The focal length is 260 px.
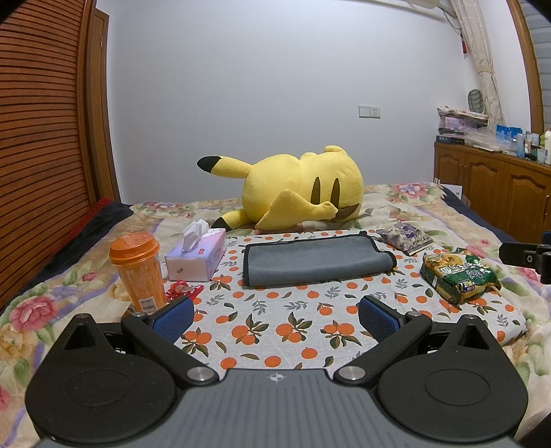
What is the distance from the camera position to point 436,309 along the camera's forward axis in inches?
13.94

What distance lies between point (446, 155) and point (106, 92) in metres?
2.743

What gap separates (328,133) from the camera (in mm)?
1729

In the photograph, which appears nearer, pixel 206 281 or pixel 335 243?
pixel 206 281

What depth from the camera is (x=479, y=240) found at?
625 millimetres

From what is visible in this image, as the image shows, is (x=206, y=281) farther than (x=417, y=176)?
No

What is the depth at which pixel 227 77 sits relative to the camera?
1539 millimetres

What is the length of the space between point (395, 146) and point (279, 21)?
1.310 metres

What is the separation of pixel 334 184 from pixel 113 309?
67.2 cm

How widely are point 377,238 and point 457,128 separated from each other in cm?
157.7

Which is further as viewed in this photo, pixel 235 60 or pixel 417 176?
pixel 417 176

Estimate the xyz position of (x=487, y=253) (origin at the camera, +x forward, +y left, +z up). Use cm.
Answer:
(54.4, -59.2, -4.3)

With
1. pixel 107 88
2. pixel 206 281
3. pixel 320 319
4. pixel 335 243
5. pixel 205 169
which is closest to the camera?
pixel 320 319

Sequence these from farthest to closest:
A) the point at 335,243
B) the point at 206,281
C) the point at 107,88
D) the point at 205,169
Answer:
the point at 107,88 → the point at 205,169 → the point at 335,243 → the point at 206,281

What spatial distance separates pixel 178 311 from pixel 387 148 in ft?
6.620

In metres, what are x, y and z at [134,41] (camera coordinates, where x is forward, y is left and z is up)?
(1.332, 1.138, 1.568)

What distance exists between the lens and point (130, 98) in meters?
1.528

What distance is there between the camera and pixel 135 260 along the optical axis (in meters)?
0.326

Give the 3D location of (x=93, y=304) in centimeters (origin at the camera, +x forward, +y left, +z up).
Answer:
(42.4, 38.7, -13.8)

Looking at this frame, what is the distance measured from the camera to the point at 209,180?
1.828 m

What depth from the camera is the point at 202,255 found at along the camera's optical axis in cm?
48.1

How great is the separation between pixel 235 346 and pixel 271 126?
1.662 m

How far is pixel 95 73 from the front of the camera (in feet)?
4.101
